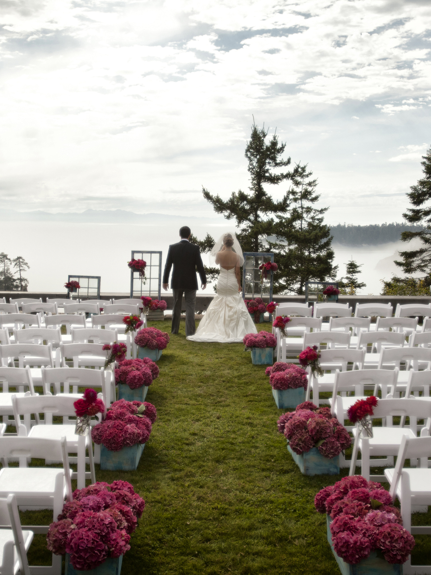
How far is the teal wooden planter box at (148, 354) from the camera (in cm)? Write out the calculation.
Edges: (137, 352), (161, 355)
Physical size ~ 35.3 cm
Size in the image = sqrt((161 - 137)**2 + (355 - 352)**2) = 24 px
Focal length ~ 510 px
Depth = focal length * physical size / size in the image = 510 * 35.3 / 24 = 750.1 cm
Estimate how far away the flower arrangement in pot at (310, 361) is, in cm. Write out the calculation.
Edges: (313, 345), (321, 376)
Physical size ~ 29.0 cm
Size in the image = sqrt((321 - 313)**2 + (376 - 345)**2) = 32 px
Depth = focal length * physical size / size in the image = 510 * 29.0 / 32 = 462.2 cm
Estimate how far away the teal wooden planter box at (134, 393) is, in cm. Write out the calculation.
Edges: (116, 387), (147, 390)
Physical size ~ 33.6 cm
Size in the image = sqrt((147 - 116)**2 + (390 - 387)**2) = 31 px
Depth = focal length * physical size / size in the image = 510 * 33.6 / 31 = 552.8 cm
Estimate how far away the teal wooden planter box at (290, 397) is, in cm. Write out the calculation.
Edges: (274, 399), (305, 397)
Physical size ~ 32.8 cm
Size in the image = sqrt((305 - 274)**2 + (399 - 397)**2) = 31 px
Depth = focal length * physical size / size in the image = 510 * 32.8 / 31 = 539.6 cm
